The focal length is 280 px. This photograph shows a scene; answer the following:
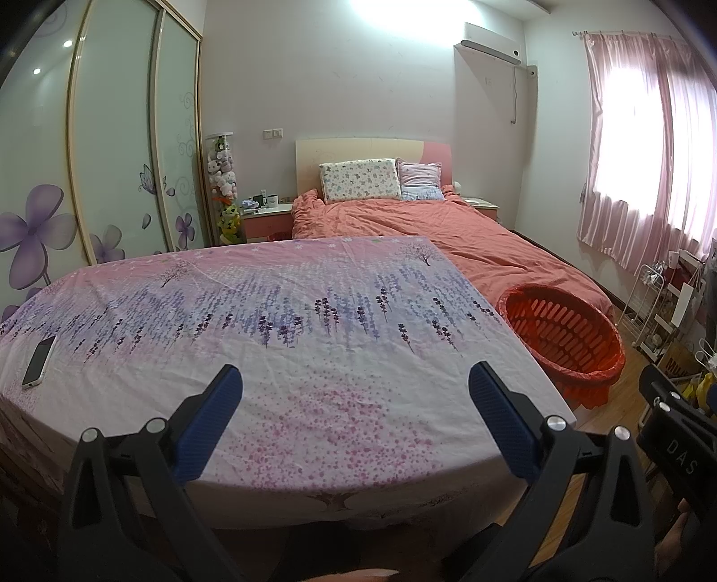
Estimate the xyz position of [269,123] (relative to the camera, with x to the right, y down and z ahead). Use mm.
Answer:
(-735, -1424, 1927)

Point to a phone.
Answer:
[38, 361]

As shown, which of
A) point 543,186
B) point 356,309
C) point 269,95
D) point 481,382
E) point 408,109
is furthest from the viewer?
point 543,186

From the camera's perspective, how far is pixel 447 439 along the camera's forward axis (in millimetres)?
213

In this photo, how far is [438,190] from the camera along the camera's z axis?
2.225 m

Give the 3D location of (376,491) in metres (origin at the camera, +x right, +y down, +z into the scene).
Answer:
(0.016, 0.162, 0.182)

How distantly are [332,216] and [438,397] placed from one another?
1.617 m

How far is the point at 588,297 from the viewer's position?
0.883 meters

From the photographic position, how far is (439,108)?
208.7cm

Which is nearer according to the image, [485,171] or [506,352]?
[506,352]

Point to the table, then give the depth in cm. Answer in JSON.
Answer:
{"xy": [291, 335], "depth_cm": 34.3}

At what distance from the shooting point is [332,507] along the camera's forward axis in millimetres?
187

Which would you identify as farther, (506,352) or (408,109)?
(408,109)

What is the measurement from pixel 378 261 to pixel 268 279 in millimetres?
215

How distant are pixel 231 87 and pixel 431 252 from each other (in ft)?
7.624

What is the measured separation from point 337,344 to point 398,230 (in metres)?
1.319

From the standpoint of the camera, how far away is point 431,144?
2.215 meters

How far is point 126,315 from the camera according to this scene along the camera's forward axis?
36.2 cm

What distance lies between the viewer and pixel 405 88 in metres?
1.957

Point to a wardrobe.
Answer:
(111, 156)
